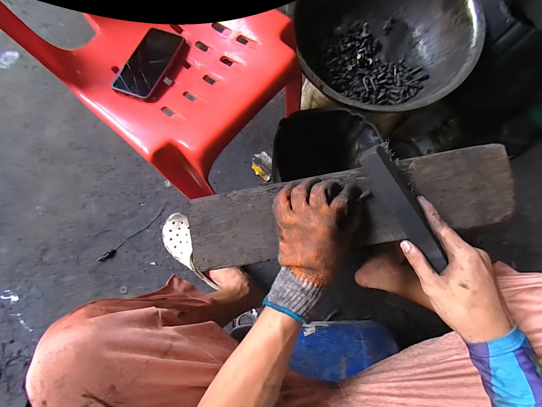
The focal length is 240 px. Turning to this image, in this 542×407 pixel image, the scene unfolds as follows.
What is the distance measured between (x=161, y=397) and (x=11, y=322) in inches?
29.24

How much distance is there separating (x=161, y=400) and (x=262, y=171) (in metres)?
0.639

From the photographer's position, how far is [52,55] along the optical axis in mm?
414

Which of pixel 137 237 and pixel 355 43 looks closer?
pixel 355 43

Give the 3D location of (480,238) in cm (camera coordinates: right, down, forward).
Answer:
(69.3, 11.7, 79.9)

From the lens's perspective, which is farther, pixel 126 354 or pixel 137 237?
pixel 137 237

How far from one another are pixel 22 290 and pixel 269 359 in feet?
2.758

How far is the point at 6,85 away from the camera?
0.882 metres

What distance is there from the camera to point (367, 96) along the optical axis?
2.062 ft

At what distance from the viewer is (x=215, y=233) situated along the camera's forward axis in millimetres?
384

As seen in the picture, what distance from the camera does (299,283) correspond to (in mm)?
316

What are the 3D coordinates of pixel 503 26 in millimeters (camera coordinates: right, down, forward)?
(531, -403, 552)

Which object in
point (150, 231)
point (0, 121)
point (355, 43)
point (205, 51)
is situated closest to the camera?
point (205, 51)

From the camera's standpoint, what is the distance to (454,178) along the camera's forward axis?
1.193 ft

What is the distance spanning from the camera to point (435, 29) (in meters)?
0.644

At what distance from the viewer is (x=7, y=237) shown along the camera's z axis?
0.762 metres

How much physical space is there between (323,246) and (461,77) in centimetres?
54.2

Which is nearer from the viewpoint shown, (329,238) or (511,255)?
(329,238)

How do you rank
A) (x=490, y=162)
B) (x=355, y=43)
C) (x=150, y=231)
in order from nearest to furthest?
(x=490, y=162) < (x=355, y=43) < (x=150, y=231)

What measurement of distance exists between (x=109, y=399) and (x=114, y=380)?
1.8cm

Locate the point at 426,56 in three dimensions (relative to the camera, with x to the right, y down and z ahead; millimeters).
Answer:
(420, -398, 654)

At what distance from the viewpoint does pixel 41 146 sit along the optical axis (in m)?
0.841

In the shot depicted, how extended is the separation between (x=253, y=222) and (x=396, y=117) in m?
0.589
